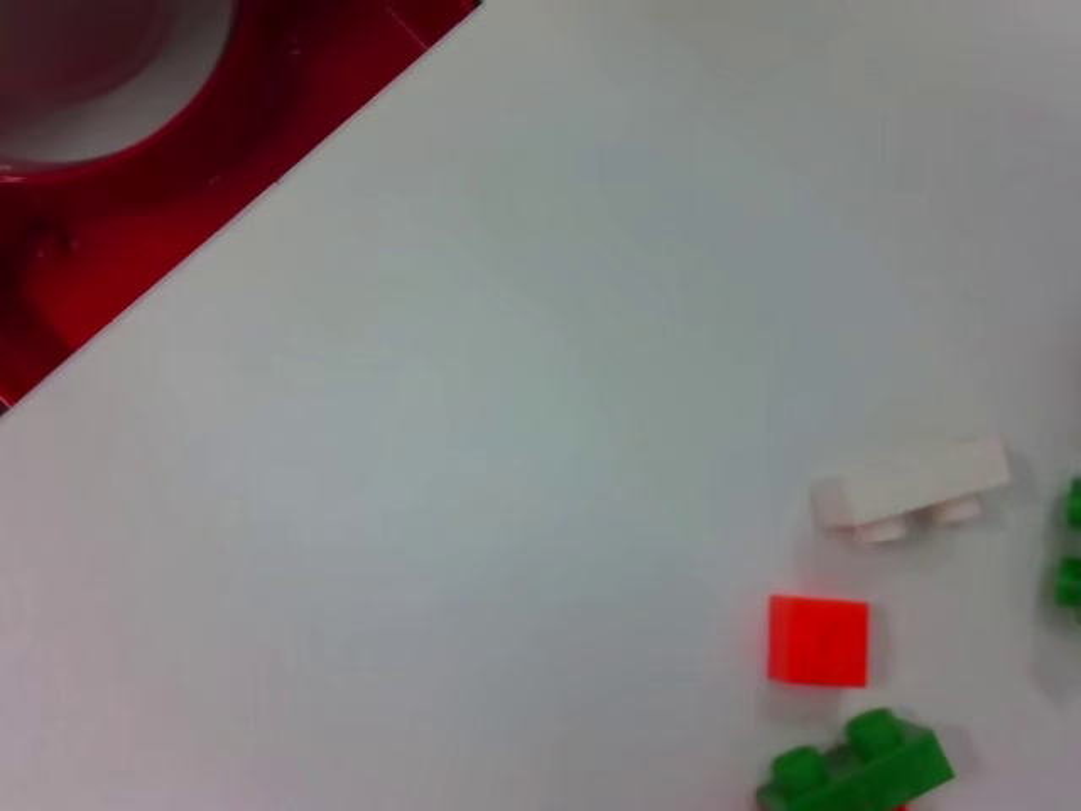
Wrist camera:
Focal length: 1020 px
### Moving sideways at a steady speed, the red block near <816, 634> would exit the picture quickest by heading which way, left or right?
Right.

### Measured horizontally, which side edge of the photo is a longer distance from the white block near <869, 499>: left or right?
Left.

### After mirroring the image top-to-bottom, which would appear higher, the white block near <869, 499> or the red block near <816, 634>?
The red block.

